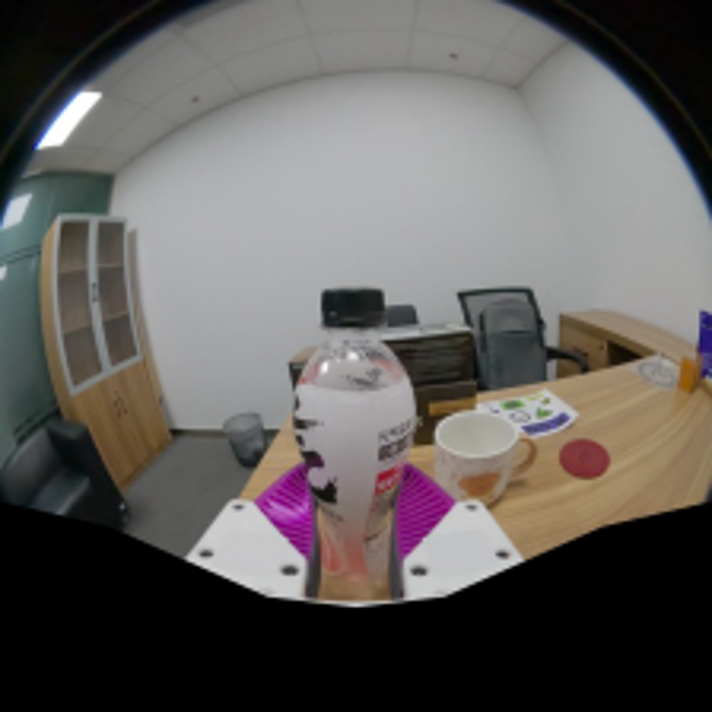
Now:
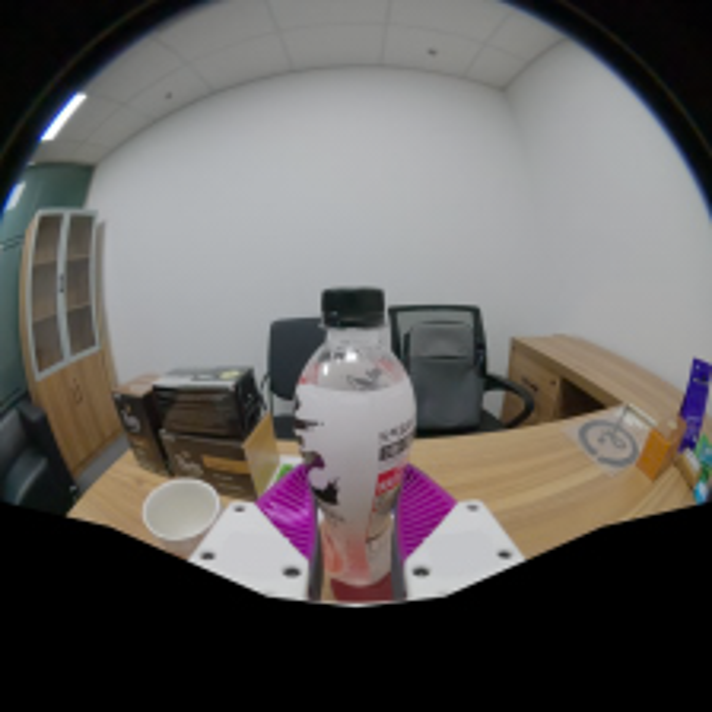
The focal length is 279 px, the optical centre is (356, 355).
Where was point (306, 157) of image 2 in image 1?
[355, 157]
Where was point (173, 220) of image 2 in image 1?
[220, 223]
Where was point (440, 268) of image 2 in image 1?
[489, 256]
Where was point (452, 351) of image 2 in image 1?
[519, 326]
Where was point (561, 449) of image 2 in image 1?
[631, 379]
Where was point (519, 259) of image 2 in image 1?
[553, 244]
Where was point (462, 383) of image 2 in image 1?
[530, 354]
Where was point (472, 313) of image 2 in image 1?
[526, 293]
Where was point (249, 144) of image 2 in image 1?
[294, 146]
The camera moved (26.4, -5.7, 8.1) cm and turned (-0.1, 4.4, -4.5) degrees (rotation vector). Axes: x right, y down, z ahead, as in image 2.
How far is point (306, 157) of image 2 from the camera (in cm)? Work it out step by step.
In image 1: (355, 157)
Lens distortion: too large to triangulate
Depth by eye: about 125.9 cm
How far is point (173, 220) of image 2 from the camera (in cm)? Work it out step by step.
In image 1: (220, 223)
Lens distortion: too large to triangulate
Depth by eye: about 134.3 cm
